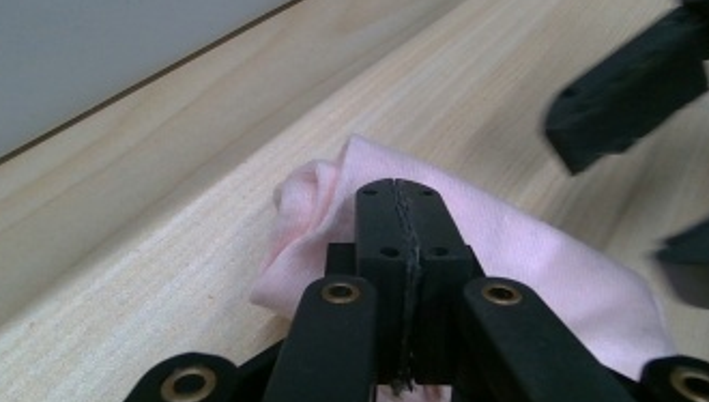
How much distance separates the camera from the point at (155, 205)? Round it.

5 inches from the camera.

distance from camera to the pink cloth at (544, 263)? Round it.

About 4 inches from the camera.

Could you tell me how far apart the pink cloth at (544, 263) and the point at (157, 72) really are? Round it.

They're about 5 inches apart.

Camera distance of the point at (284, 299)? Round it.

Roughly 4 inches from the viewpoint.

Next: the point at (157, 72) or the point at (613, 69), which is closer to the camera?

That's the point at (613, 69).

Find the depth of the point at (207, 256). Round it.

It's about 5 inches away.

The point at (61, 196) is how far from the camera? Round it.

Roughly 5 inches from the viewpoint.

Camera distance of the point at (579, 155)? Round it.

I'd say 5 inches.

